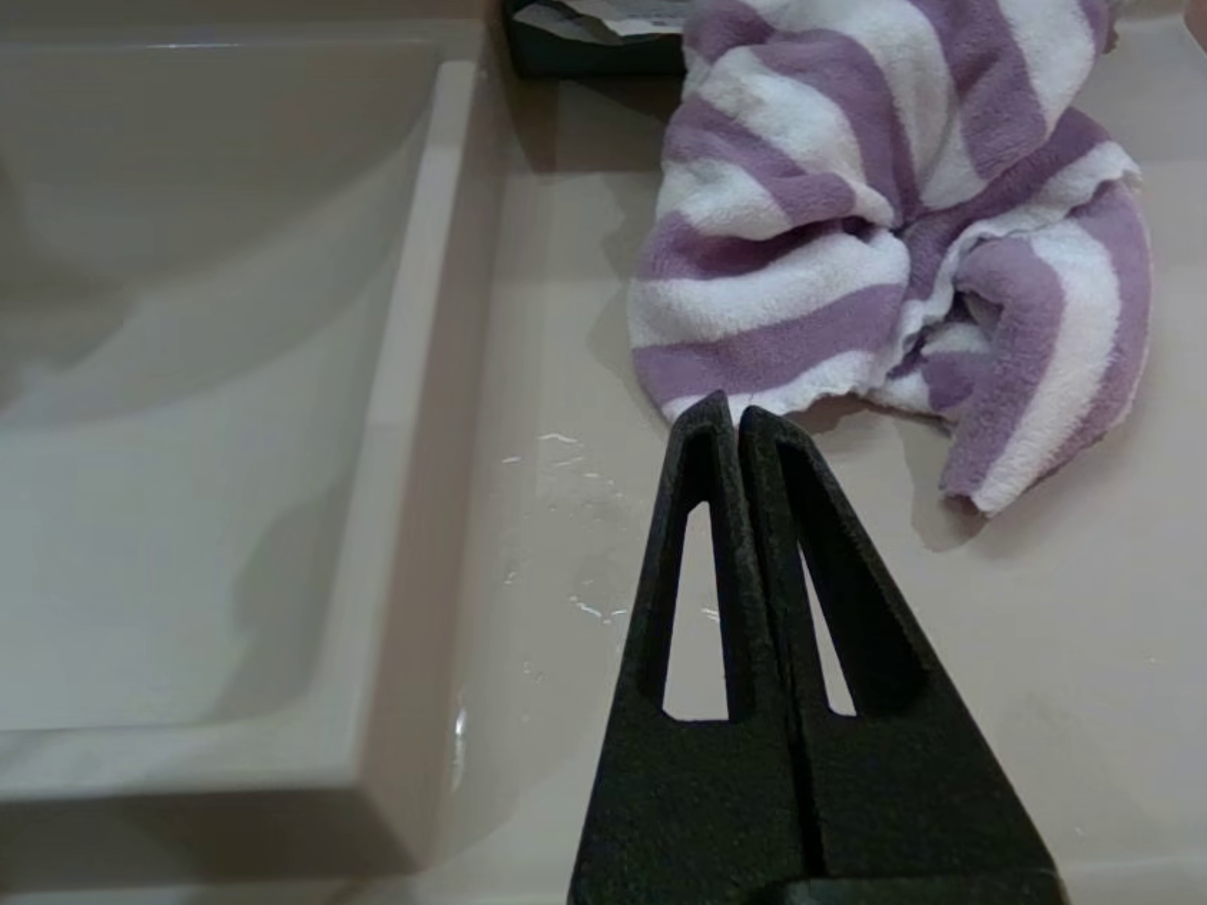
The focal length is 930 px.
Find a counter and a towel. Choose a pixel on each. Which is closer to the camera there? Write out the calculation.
Counter: pixel (1190, 639), depth ≈ 26.4 cm
Towel: pixel (886, 238), depth ≈ 31.1 cm
Depths: 26.4 < 31.1
Closer to the camera: counter
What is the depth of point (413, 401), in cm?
26.1
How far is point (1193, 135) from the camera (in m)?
0.41
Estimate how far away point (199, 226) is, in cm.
41.3
